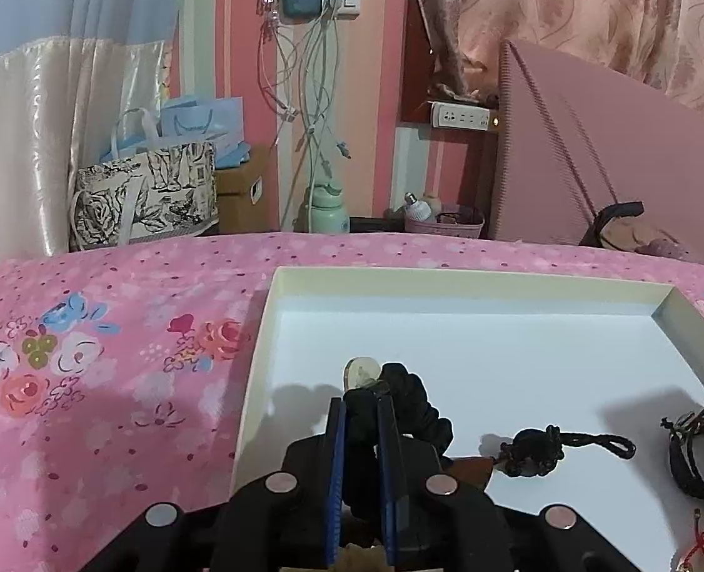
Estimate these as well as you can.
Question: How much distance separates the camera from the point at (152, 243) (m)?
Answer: Approximately 0.315 meters.

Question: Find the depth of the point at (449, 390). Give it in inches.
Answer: Approximately 7.8 inches.

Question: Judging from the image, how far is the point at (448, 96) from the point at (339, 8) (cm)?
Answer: Approximately 34.0 centimeters.

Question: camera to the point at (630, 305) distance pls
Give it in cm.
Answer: Approximately 25.8 centimeters.

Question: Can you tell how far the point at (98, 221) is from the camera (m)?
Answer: Approximately 0.494 meters.

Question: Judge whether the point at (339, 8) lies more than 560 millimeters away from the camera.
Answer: Yep.

